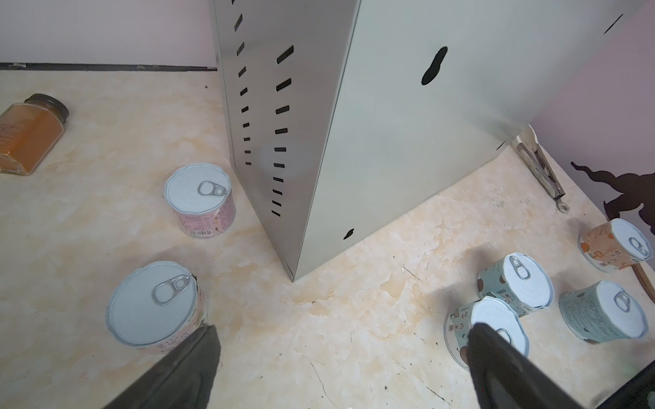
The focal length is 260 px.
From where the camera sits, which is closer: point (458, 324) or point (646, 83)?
point (458, 324)

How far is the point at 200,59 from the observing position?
0.567 meters

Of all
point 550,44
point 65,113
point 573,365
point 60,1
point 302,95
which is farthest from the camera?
point 60,1

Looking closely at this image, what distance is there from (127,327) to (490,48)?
0.376 m

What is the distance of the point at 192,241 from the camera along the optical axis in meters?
0.366

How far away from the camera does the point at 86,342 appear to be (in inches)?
11.60

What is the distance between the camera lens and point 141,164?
0.408m

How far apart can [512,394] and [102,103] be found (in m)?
0.604

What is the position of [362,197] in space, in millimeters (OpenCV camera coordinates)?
(36, -8, 266)

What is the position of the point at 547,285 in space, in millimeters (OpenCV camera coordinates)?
(308, 106, 361)

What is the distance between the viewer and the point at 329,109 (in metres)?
0.141

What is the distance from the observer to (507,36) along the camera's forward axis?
0.186m

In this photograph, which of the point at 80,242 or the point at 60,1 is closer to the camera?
the point at 80,242

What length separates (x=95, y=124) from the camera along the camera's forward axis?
1.405 feet

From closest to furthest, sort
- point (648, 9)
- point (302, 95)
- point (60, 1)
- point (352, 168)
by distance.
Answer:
point (302, 95)
point (352, 168)
point (60, 1)
point (648, 9)

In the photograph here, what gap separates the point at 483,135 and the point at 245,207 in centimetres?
36.2

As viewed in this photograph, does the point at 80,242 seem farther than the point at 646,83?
No

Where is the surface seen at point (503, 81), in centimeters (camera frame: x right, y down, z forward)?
(17.7, -11.5, 25.1)

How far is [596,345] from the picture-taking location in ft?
1.299

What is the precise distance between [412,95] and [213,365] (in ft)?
0.566

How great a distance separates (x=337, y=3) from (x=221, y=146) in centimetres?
39.1

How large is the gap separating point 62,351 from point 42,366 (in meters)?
0.016

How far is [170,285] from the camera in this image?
28.0cm
